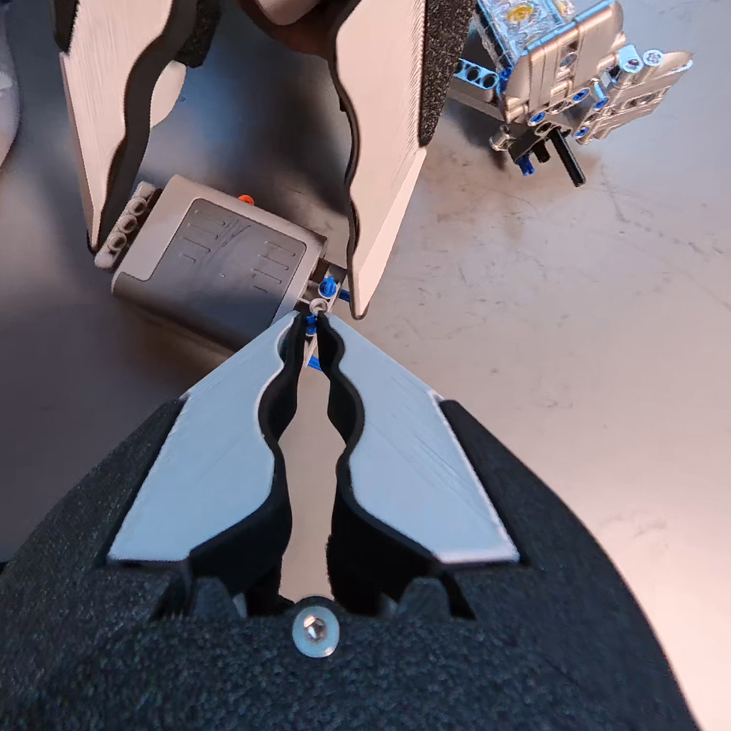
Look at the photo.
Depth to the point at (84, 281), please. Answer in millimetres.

approx. 168 millimetres

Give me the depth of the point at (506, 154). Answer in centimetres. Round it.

approx. 21 centimetres

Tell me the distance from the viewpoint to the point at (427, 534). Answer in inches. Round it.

approx. 3 inches

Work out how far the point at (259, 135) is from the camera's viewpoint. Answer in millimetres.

approx. 195 millimetres

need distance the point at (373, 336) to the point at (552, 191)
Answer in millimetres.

approx. 115 millimetres

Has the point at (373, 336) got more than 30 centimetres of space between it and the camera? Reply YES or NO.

NO

